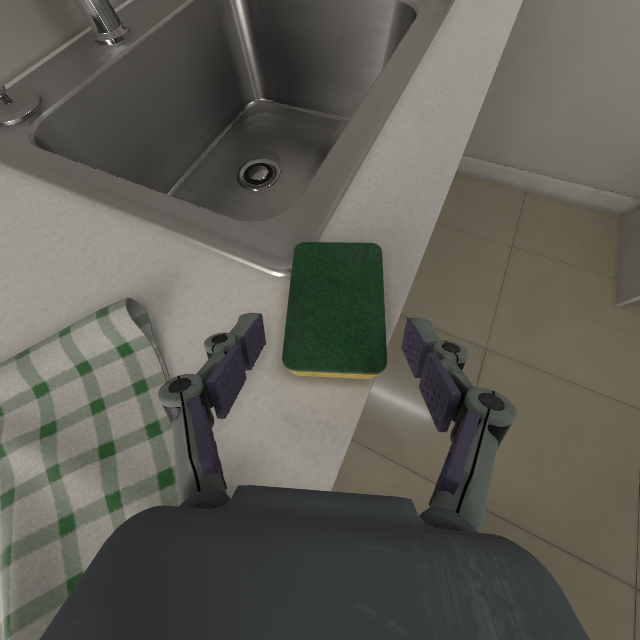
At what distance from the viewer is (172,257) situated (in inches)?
8.56

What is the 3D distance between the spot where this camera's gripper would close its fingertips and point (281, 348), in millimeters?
57

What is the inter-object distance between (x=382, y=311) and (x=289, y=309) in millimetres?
61

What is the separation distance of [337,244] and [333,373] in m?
0.092

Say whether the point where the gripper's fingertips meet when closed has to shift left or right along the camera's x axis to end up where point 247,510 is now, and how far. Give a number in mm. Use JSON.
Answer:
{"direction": "left", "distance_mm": 21}

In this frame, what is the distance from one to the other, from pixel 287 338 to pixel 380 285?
7.1 cm

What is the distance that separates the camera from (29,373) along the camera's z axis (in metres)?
0.175

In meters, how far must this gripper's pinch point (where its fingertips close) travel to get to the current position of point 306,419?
0.064

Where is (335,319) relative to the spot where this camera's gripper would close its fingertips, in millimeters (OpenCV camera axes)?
(3, -11, 14)

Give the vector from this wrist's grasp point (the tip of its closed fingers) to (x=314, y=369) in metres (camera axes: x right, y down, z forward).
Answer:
(-0.011, 0.019, 0.004)

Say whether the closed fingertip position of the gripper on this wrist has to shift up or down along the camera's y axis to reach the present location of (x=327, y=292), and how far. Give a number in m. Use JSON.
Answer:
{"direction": "up", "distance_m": 0.030}

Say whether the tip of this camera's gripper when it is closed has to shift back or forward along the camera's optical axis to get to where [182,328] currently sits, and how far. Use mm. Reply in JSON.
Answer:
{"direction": "forward", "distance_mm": 53}

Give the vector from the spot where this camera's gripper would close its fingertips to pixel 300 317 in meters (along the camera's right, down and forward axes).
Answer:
(-0.020, -0.013, 0.016)

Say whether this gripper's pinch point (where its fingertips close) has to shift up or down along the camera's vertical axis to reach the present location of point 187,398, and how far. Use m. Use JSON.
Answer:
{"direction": "down", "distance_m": 0.017}

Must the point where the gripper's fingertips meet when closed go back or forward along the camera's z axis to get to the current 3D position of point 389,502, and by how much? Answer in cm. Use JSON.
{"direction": "back", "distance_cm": 9.1}

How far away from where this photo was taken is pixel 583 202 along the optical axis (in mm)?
1293

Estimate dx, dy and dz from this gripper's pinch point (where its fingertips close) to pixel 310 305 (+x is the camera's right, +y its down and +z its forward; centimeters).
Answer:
(-1.4, -2.1, 1.9)

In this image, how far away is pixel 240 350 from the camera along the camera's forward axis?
0.116 metres

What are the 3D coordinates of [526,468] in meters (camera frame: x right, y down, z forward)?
(0.788, 0.566, 0.905)

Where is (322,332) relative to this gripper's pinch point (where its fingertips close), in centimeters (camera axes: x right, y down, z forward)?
(-0.6, -0.3, 1.2)
